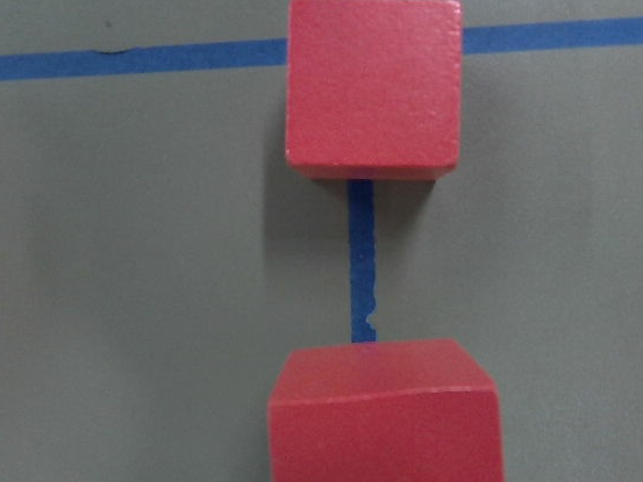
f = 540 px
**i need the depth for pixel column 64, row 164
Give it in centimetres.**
around 21.9 centimetres

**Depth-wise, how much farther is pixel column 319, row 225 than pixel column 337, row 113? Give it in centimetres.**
around 4.9 centimetres

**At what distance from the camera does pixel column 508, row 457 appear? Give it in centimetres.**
around 20.4 centimetres

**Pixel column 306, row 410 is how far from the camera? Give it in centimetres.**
around 12.7 centimetres

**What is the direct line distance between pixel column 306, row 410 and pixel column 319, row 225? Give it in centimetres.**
around 9.4 centimetres

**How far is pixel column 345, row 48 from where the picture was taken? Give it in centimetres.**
around 15.9 centimetres

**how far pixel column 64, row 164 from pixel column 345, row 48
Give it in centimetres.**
around 12.9 centimetres

